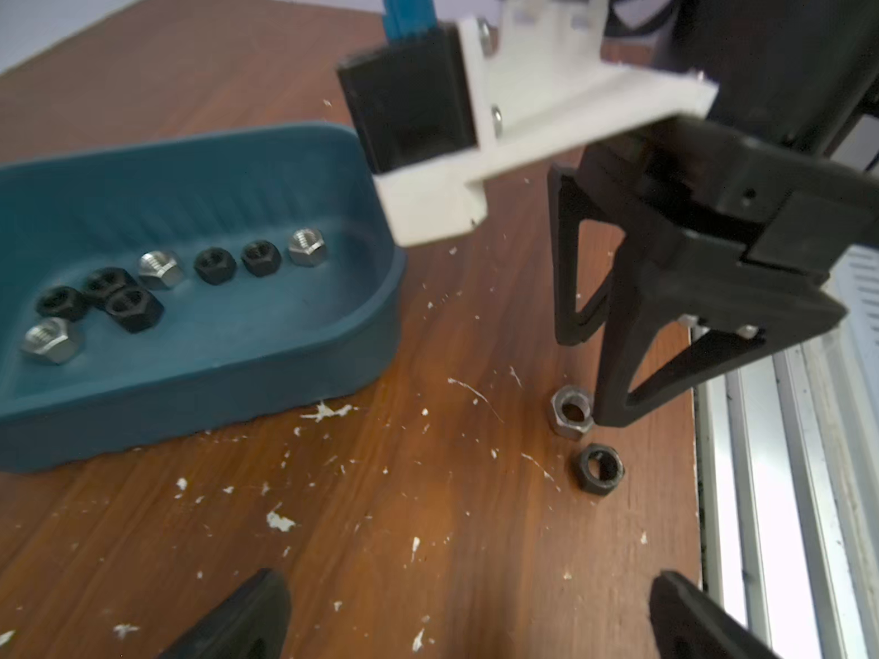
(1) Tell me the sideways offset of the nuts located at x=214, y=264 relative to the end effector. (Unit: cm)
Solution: left 16.8
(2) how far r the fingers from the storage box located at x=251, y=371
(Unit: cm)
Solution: 12.2
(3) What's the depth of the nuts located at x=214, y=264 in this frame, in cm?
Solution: 25.3
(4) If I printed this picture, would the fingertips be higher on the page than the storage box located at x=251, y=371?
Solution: no
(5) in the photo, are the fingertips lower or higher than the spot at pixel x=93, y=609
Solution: higher
